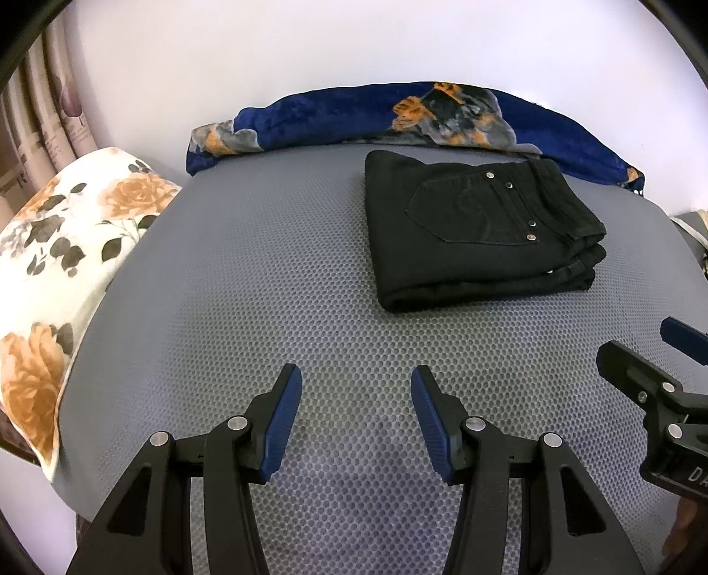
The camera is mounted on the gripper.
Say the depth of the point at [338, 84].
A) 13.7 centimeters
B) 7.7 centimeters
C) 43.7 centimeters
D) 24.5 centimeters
C)
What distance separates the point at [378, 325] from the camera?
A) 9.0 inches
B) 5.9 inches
A)
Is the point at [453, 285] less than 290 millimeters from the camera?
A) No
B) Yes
B)
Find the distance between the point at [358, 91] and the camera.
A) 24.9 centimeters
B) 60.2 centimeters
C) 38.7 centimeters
C)
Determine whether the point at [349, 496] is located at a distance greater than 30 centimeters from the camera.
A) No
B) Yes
A)
